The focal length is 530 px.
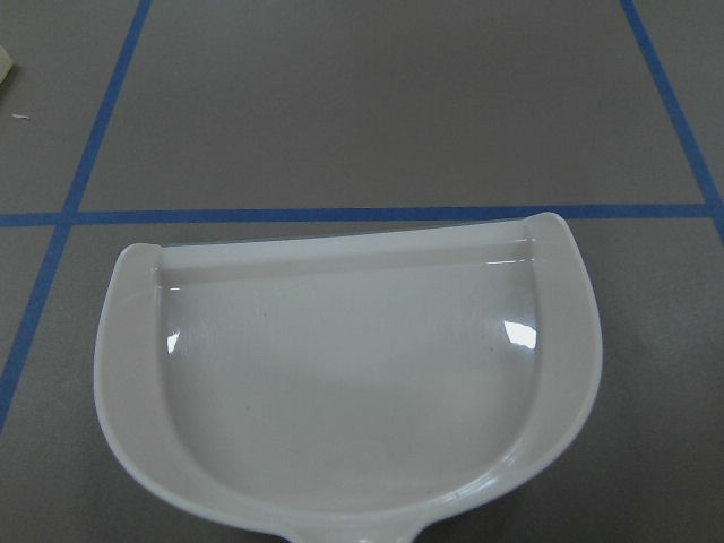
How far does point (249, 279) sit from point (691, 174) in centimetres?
27.8

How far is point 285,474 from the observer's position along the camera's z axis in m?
0.240

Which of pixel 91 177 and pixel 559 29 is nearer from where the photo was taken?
pixel 91 177

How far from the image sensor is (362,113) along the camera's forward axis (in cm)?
36.4

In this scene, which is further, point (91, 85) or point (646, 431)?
point (91, 85)

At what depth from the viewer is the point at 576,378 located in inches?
9.84

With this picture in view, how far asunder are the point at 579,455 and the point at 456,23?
1.075ft

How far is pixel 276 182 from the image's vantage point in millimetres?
334

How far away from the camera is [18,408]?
0.861 ft

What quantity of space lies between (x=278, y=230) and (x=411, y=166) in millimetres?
94

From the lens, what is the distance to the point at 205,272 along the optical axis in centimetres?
29.4

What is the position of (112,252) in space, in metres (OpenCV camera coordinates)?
(-0.147, -0.013, 0.309)

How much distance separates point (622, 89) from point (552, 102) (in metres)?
0.052

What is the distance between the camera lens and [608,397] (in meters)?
0.257

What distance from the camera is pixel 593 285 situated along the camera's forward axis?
0.289 meters

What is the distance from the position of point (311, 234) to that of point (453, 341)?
10.5 cm

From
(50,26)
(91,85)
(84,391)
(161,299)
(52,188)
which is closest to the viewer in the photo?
(84,391)

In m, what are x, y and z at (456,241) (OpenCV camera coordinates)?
(0.053, -0.019, 0.295)

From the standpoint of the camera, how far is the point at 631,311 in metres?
0.280

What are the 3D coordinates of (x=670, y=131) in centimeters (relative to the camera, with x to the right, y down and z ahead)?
(20.3, -9.4, 34.6)

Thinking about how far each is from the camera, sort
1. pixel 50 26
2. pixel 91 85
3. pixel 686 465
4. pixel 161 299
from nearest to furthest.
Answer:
1. pixel 686 465
2. pixel 161 299
3. pixel 91 85
4. pixel 50 26

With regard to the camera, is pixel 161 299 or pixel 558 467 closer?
pixel 558 467

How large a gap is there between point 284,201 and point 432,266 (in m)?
0.102
